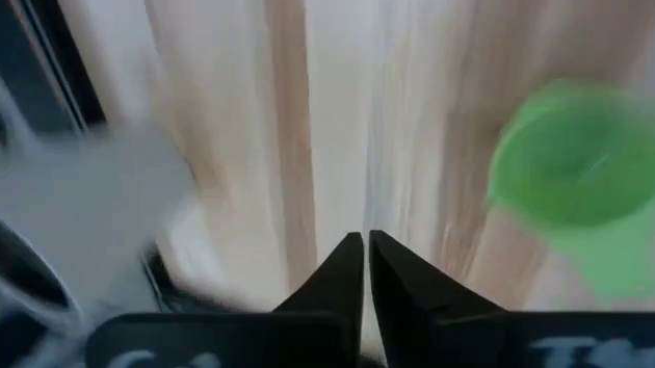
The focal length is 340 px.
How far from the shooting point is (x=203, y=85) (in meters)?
0.265

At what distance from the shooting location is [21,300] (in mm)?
268

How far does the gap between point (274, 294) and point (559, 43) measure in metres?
0.335

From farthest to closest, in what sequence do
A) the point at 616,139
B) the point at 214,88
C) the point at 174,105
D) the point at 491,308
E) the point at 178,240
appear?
the point at 178,240 > the point at 174,105 > the point at 214,88 > the point at 616,139 > the point at 491,308

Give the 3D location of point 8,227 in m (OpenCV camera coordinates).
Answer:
(-0.182, 0.025, 0.192)

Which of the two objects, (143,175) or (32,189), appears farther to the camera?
(143,175)

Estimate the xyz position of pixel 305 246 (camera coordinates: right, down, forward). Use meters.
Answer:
(-0.021, 0.059, 0.314)

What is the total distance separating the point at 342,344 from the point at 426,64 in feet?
0.616

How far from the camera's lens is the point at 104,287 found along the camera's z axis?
0.790 feet

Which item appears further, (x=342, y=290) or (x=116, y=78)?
(x=116, y=78)

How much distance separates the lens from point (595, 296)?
225 mm

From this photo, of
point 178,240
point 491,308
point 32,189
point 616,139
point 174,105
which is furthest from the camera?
point 178,240

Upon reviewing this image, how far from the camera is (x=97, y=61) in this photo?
297mm

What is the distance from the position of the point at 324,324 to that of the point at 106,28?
0.330 metres

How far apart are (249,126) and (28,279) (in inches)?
8.55

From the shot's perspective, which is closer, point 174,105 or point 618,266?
point 618,266

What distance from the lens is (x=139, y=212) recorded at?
0.856ft

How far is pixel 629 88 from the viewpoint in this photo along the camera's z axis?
0.532 ft

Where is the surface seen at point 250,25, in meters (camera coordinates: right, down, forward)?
(-0.051, -0.105, 0.224)

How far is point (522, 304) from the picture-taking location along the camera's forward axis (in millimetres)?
252

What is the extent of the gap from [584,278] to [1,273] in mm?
432

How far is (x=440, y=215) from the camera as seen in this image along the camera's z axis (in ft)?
0.791

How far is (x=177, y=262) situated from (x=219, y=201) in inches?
6.04
